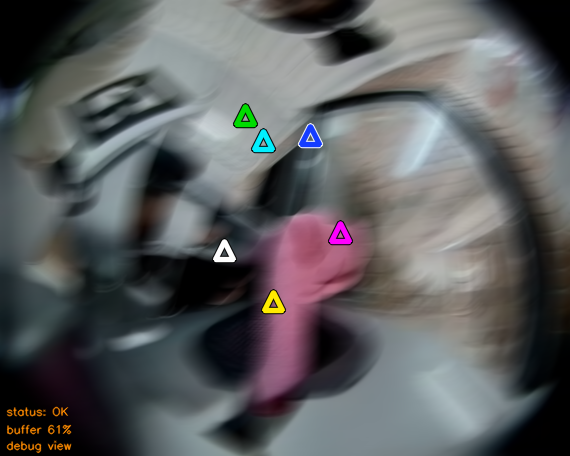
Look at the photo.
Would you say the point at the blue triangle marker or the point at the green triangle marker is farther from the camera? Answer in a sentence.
The farther one is the point at the green triangle marker.
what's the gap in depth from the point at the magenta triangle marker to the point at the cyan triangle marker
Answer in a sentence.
The point at the cyan triangle marker sits 2.250 m further back.
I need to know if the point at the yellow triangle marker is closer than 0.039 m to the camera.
no
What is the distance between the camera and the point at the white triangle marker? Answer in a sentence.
The depth is 0.078 m.
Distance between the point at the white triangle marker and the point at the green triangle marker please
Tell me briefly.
2.766 m
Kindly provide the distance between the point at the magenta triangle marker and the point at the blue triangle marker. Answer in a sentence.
That's roughly 0.258 m.
